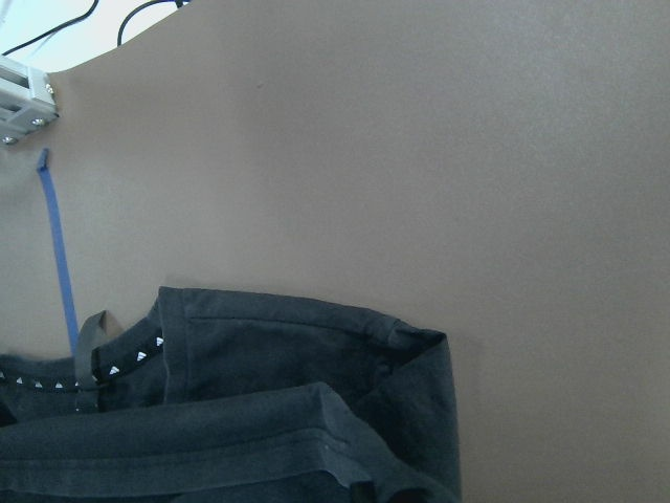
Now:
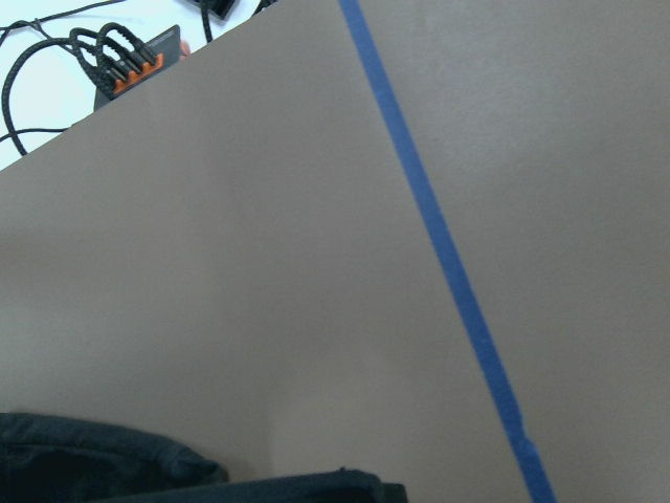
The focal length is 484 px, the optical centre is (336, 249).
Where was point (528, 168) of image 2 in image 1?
out of view
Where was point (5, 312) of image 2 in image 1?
[181, 188]
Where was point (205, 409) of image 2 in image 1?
[421, 280]
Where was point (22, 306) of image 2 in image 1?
[201, 180]
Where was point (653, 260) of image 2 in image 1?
out of view
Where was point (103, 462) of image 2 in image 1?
[300, 335]
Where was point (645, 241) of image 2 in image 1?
out of view
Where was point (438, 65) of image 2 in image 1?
out of view
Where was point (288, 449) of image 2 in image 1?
[526, 321]
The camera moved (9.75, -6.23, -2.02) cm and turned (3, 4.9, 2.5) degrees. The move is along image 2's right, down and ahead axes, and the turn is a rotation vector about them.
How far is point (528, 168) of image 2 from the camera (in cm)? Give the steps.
In image 1: out of view, so can't triangulate
Estimated depth ≈ 23.4 cm
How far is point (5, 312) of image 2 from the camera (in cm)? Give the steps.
In image 1: (181, 188)
Lens distortion: small
With the camera's turn undone = (181, 188) rotated by (-3, -4.9, -2.5) degrees = (133, 220)
Disparity in x = 133 − 5 = 128 px
Pixels from centre = 133 − 336 = -203 px
Depth = (focal length × move right − pixels from centre × move ahead) ÷ disparity = (484 × 9.75 − (-203) × (-2.02)) ÷ 128 = (4719 − 410.06) ÷ 128 = 4308.94 ÷ 128 = 33.7 cm
